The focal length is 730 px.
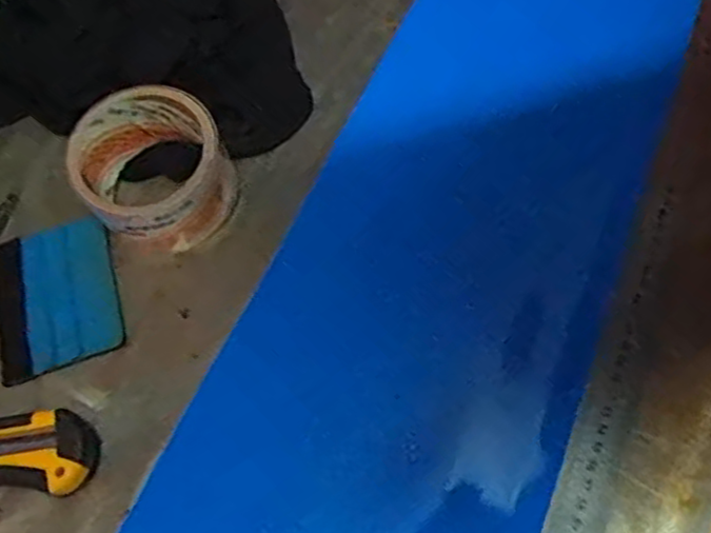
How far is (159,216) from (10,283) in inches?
4.59

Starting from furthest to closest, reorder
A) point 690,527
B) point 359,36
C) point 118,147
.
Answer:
point 359,36, point 118,147, point 690,527

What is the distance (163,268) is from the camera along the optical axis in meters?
0.447

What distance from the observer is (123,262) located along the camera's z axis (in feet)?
1.457

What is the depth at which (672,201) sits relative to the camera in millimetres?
433

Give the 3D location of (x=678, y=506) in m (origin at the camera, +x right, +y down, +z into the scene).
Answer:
(0.157, 0.116, 0.351)

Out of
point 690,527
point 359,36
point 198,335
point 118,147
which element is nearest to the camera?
point 690,527

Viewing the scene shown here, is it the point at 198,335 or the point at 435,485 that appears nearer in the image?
the point at 198,335

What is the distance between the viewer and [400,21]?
532 millimetres

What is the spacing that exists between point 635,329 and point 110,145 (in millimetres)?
330

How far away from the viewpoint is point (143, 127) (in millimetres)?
467

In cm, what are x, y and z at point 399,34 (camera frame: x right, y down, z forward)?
(3.1, -16.4, 51.5)

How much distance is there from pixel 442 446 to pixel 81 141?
0.990ft

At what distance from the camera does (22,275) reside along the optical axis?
0.461m

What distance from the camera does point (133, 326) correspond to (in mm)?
427

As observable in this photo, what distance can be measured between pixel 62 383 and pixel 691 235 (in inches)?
14.52

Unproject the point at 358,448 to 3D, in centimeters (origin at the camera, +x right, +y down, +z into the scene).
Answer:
(0.2, 11.9, 48.0)

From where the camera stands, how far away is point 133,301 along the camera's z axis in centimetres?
43.5

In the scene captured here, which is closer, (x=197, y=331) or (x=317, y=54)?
(x=197, y=331)

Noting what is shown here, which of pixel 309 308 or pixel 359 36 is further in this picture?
pixel 359 36

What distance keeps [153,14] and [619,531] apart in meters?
0.461

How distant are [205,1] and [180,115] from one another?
14.6 cm

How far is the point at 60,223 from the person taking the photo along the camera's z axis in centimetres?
47.7
